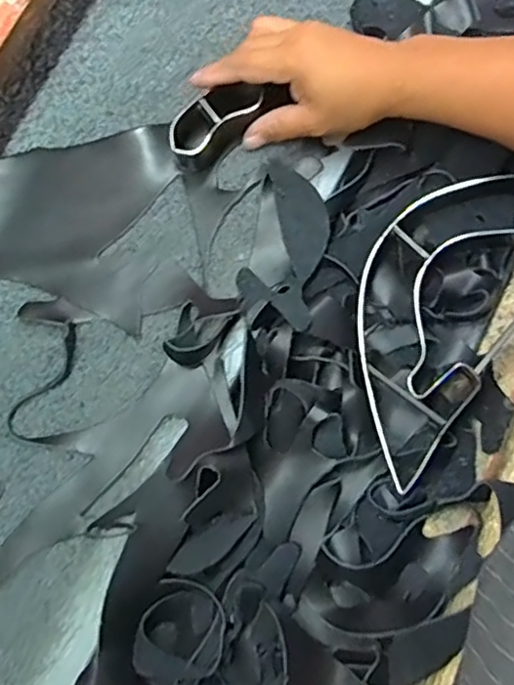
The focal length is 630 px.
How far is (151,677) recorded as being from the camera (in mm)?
425

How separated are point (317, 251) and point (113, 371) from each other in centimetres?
16.7

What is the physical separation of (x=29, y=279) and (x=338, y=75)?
262 millimetres

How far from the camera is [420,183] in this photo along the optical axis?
18.24 inches

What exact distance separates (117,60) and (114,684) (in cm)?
44.2

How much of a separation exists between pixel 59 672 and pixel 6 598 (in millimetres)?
58

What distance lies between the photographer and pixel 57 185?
468mm

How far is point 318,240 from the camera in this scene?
0.448 metres

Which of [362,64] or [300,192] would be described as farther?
[300,192]

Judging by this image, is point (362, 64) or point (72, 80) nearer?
point (362, 64)

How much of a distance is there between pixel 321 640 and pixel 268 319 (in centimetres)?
21.2

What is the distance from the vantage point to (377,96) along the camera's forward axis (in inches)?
15.98

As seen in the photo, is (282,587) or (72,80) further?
(72,80)

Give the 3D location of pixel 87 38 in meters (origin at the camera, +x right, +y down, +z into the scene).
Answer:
(-0.135, -0.242, 0.490)

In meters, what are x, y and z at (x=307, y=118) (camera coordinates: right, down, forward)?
(0.035, -0.157, 0.432)

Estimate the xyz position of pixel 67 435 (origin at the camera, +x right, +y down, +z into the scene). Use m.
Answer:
(-0.130, 0.063, 0.443)

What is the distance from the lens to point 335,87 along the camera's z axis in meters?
0.407

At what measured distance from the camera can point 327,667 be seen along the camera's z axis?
1.364 feet

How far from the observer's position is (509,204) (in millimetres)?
449

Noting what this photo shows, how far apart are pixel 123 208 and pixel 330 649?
333mm

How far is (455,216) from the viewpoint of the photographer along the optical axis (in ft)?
1.505
